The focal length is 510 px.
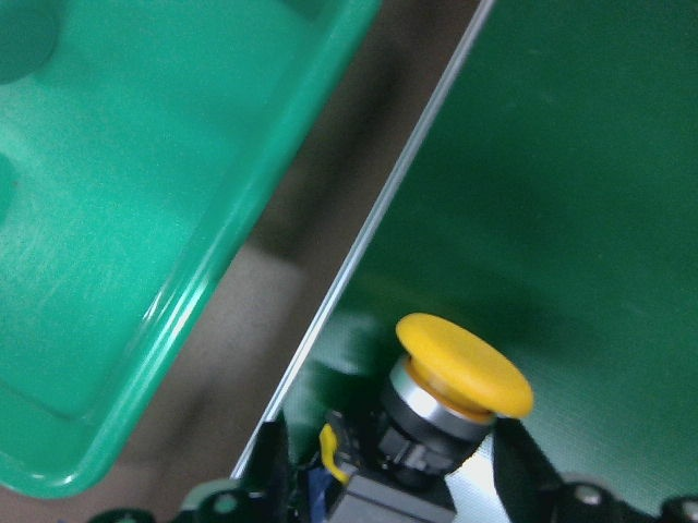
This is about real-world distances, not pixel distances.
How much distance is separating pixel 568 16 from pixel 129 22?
15.4cm

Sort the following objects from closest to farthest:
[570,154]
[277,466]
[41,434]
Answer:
[277,466], [570,154], [41,434]

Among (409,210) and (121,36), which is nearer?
(409,210)

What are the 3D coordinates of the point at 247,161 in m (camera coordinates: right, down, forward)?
(-0.039, -0.037, 0.188)

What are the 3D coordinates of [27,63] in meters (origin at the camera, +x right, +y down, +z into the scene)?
(-0.119, -0.073, 0.185)

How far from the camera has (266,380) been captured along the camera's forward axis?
221mm

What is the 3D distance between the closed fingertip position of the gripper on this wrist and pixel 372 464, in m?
0.034

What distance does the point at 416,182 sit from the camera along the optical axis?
0.140m

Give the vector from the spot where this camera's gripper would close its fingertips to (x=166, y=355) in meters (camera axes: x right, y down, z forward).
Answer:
(-0.081, -0.022, 0.031)

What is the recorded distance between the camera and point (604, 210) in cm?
14.3

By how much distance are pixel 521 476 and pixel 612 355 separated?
2.24 inches

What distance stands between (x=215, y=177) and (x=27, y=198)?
0.247 feet

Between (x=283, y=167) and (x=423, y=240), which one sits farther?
(x=283, y=167)

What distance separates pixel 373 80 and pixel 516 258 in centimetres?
9.7

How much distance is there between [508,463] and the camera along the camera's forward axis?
12.6 centimetres

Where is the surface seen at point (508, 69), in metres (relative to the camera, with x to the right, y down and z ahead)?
(0.042, -0.052, 0.136)

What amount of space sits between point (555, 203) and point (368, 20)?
0.089 meters

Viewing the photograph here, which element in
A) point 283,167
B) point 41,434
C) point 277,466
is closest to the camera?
point 277,466

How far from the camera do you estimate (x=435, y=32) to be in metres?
0.196

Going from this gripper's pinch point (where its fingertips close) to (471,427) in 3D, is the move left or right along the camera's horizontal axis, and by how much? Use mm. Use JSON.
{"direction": "right", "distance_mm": 20}

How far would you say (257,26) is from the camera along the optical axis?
19.2 centimetres

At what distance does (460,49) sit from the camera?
13.7 centimetres

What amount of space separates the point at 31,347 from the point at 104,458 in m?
0.058

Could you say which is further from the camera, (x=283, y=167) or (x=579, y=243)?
(x=283, y=167)

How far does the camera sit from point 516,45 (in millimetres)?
134

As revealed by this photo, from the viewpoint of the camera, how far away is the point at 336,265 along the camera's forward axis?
0.212 metres

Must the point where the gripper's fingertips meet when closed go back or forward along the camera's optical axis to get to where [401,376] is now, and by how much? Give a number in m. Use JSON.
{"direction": "back", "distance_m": 0.022}
